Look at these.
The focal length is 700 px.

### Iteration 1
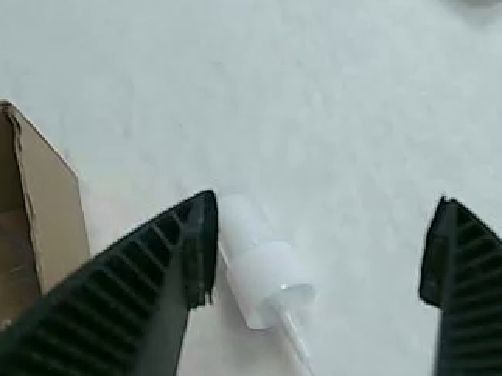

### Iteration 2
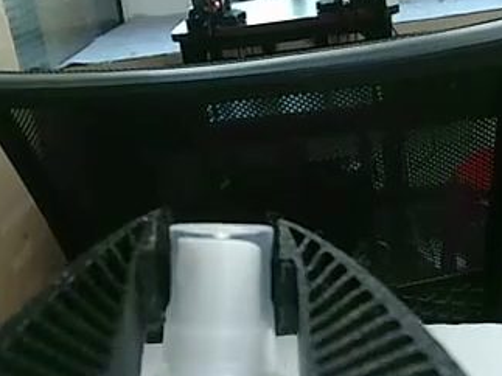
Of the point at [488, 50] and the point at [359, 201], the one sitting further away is the point at [359, 201].
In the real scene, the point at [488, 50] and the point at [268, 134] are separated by 181 millimeters, point to point.
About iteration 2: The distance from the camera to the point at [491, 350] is 467 millimeters.
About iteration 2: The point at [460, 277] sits 695 millimeters from the camera.
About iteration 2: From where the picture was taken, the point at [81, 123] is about 571 millimeters away.
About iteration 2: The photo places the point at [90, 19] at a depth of 2048 millimeters.
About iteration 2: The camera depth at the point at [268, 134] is 564 millimeters.
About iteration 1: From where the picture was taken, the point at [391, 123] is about 258 millimeters away.
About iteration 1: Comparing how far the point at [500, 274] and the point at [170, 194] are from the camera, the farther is the point at [170, 194].
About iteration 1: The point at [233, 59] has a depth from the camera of 289 millimeters.
